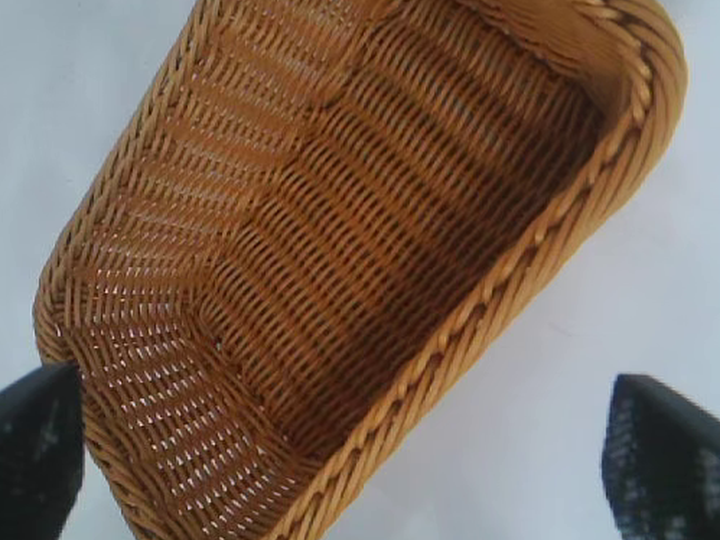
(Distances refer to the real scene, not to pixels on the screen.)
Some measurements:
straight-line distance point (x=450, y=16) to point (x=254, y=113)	10.1cm.
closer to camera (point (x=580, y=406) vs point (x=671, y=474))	Point (x=671, y=474).
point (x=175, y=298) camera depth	39.6cm.
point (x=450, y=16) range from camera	32.7cm.
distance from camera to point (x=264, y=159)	36.9cm.
